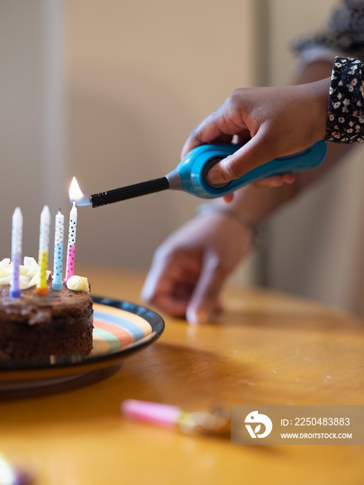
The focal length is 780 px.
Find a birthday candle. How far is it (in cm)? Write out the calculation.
Position in the image: (16, 252)
Endpoints: (14, 297), (18, 207)
Apparent span = sqrt((18 - 14)**2 + (297 - 207)**2) = 90 px
True span ~ 6.0 cm
Depth = focal length * true span / apparent span = 780 * 6.0 / 90 = 52.0 cm
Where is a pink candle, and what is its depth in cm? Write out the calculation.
Position in the image: (71, 243)
Endpoints: (66, 280), (74, 202)
Apparent span = sqrt((74 - 66)**2 + (280 - 202)**2) = 78 px
True span ~ 5.8 cm
Depth = focal length * true span / apparent span = 780 * 5.8 / 78 = 58.0 cm
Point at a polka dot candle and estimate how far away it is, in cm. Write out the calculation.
Position in the image: (44, 250)
Endpoints: (42, 294), (46, 206)
Apparent span = sqrt((46 - 42)**2 + (294 - 206)**2) = 88 px
True span ~ 6.0 cm
Depth = focal length * true span / apparent span = 780 * 6.0 / 88 = 53.2 cm
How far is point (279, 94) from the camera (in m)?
0.544
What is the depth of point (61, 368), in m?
0.471
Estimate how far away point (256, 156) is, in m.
0.541
